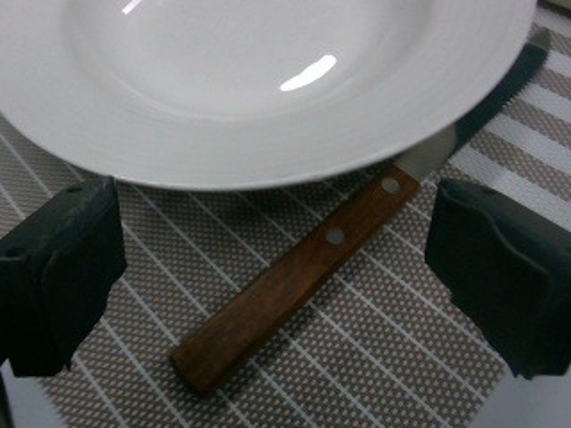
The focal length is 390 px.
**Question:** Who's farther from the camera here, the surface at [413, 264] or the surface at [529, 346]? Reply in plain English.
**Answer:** The surface at [413, 264], I'd say.

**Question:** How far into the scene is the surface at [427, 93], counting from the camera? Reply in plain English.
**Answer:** Maybe 12.4 cm.

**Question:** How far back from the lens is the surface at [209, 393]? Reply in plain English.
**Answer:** Its depth is about 11.1 cm.

